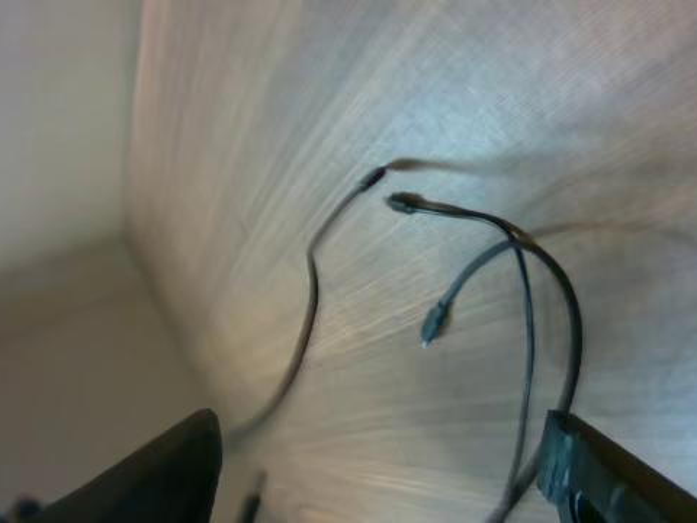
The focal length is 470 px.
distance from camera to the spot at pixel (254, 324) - 58.2 centimetres.
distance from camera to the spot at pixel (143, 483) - 6.7 centimetres.
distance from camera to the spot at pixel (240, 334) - 64.5 centimetres.
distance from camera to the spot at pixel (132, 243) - 93.0 centimetres.
